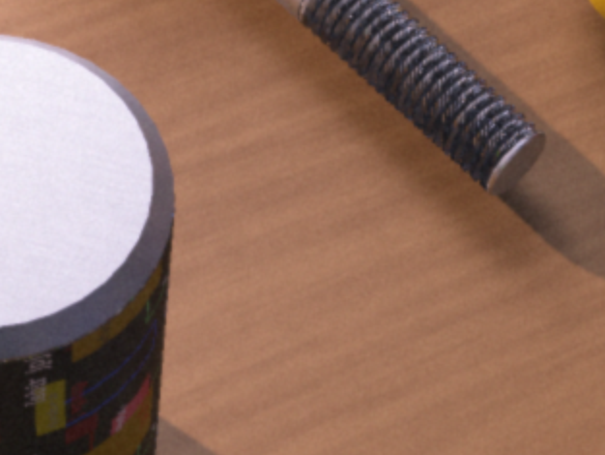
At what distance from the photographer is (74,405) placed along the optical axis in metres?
0.39

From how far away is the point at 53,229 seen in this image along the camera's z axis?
1.229ft

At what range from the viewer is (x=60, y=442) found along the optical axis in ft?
1.31

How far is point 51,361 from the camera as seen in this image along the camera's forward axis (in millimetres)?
371

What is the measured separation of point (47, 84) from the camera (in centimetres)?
39.0

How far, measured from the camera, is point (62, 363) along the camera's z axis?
14.70 inches

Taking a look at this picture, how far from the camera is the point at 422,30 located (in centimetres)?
52.7

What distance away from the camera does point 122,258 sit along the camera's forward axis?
14.68 inches
